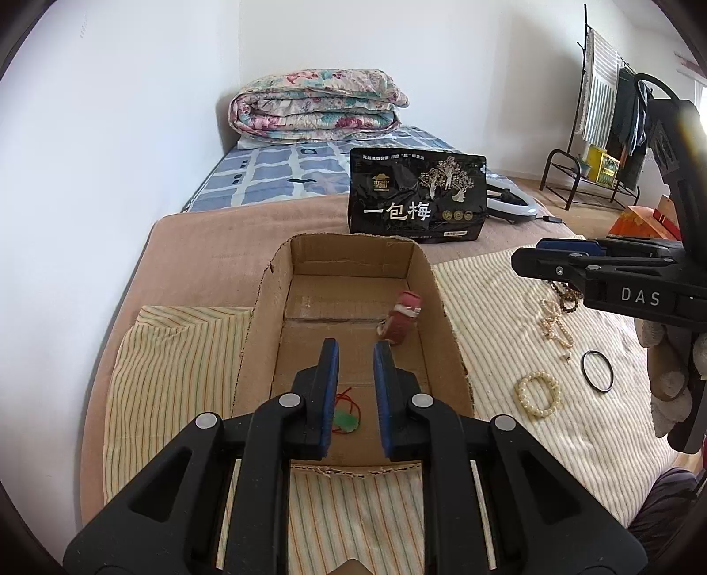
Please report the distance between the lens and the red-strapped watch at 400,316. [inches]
9.9 in.
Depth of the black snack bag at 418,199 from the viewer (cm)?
41.7 cm.
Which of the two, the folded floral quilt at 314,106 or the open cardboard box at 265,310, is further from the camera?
The folded floral quilt.
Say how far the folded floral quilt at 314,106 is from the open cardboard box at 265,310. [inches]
39.0 in.
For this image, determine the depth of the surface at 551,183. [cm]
180.3 cm.
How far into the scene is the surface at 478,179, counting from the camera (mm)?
411 mm.
